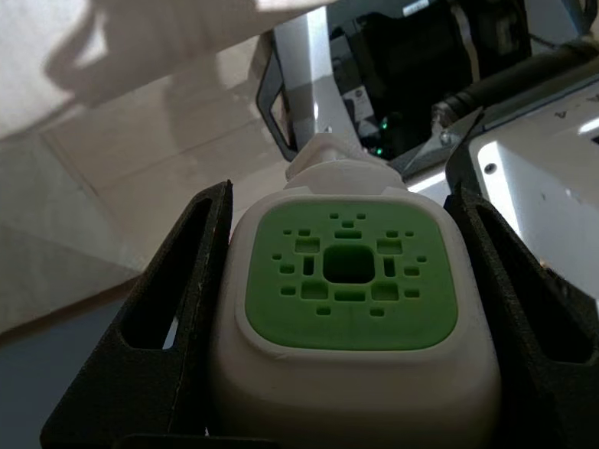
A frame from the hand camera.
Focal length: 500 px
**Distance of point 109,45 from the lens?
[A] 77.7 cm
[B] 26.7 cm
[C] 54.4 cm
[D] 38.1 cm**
[B]

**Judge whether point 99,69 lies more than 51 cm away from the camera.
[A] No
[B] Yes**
[A]

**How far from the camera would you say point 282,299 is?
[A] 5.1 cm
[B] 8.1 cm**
[B]

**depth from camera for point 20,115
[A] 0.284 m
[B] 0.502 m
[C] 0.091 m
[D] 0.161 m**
[A]

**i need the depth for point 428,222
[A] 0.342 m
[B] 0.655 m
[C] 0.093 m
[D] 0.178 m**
[C]

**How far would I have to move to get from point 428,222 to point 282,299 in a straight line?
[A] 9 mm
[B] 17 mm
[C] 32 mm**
[C]

